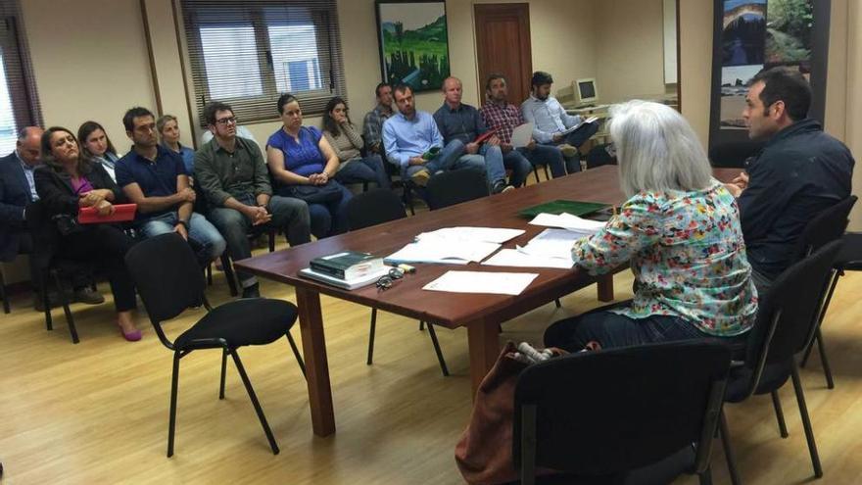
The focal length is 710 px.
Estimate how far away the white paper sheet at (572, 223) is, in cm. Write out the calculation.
Edge pixels: (535, 217), (602, 227)
Physical span: about 24.9 cm
Span in pixels = sqrt((602 - 535)^2 + (227 - 217)^2) = 68 px
Distance from the camera = focal length * physical span / span in pixels = 710 * 24.9 / 68 = 260.0 cm
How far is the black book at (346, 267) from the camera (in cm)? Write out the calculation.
Edge pixels: (310, 269), (382, 259)
Physical span: about 22.5 cm
Span in pixels = sqrt((382 - 310)^2 + (269 - 259)^2) = 73 px
Distance from the camera = focal length * physical span / span in pixels = 710 * 22.5 / 73 = 218.8 cm
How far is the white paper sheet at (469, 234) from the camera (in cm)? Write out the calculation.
Edge pixels: (422, 232), (518, 236)
Physical span: about 35.1 cm
Span in pixels = sqrt((518 - 422)^2 + (236 - 232)^2) = 96 px
Distance from the camera = focal length * physical span / span in pixels = 710 * 35.1 / 96 = 259.6 cm
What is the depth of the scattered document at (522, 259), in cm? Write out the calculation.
Edge pixels: (487, 259), (573, 263)
Physical span: about 26.8 cm
Span in pixels = sqrt((573 - 487)^2 + (263 - 259)^2) = 86 px
Distance from the camera = focal length * physical span / span in pixels = 710 * 26.8 / 86 = 221.3 cm
